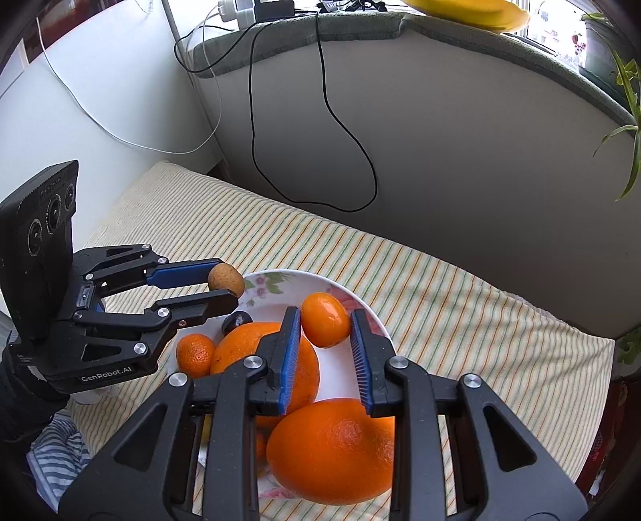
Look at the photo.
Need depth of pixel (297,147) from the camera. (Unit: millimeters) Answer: approx. 422 mm
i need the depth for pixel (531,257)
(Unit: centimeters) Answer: approx. 31.4 cm
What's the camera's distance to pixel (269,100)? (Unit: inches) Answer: approx. 13.9 in
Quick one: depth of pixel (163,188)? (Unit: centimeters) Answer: approx. 35.3 cm
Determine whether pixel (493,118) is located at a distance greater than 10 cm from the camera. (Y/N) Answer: Y
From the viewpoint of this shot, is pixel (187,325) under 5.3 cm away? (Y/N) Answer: N
